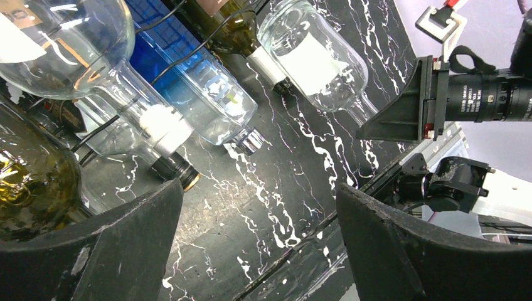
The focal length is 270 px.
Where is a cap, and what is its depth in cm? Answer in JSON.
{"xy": [172, 167], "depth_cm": 29.0}
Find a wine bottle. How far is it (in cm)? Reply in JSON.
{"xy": [41, 204], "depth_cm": 15.7}
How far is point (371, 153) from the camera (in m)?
0.532
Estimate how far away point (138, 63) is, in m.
0.294
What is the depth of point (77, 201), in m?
0.177
